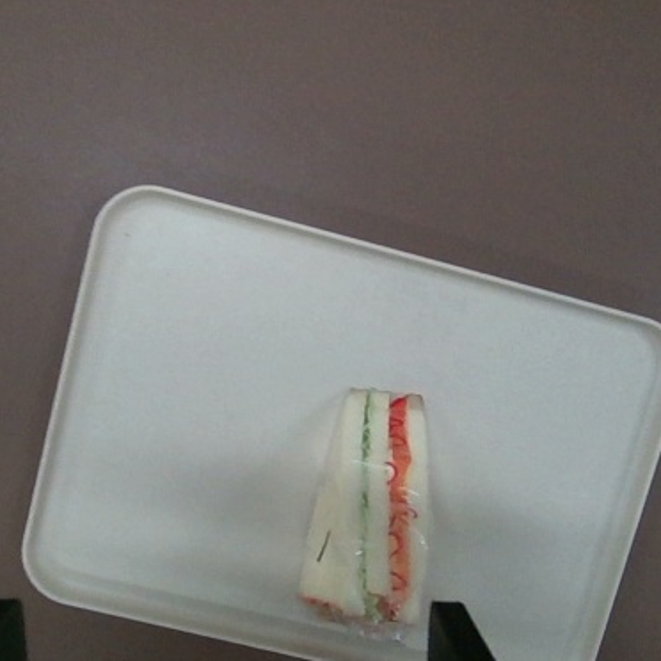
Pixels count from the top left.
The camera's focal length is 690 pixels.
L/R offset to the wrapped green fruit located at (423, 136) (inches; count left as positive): not in frame
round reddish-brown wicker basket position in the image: not in frame
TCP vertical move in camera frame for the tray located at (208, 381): up
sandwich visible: yes
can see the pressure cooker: no
